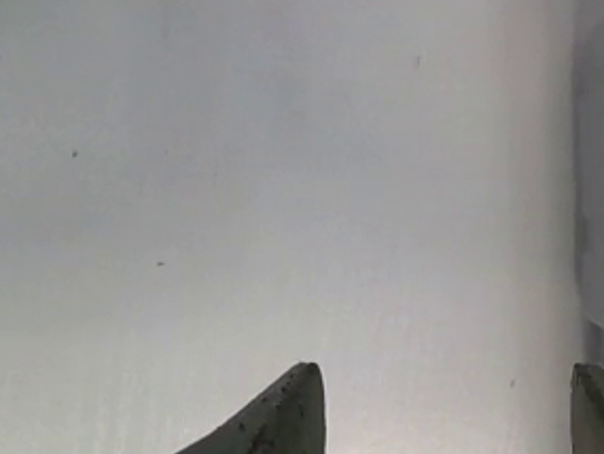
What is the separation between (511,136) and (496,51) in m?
0.020

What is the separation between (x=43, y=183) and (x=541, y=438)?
13.4cm

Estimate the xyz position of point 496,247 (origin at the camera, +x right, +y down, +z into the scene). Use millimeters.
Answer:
(48, 5, 201)

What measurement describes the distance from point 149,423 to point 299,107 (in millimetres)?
80

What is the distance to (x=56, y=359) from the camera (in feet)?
0.626

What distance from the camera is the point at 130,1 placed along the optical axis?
0.184m

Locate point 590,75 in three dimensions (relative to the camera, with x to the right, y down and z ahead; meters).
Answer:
(0.071, -0.038, 0.197)

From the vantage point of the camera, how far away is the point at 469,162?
0.649ft

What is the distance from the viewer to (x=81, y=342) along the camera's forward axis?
7.52 inches

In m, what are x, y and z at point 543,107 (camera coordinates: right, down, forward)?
(0.059, -0.030, 0.199)

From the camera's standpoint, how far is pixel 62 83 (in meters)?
0.185

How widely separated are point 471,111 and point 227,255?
0.218ft

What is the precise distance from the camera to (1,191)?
0.608 ft

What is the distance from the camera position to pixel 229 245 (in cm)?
19.3

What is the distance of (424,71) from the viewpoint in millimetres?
194

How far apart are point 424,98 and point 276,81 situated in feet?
0.113

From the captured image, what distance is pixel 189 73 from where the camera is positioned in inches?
7.39

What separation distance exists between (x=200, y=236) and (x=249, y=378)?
0.115 feet
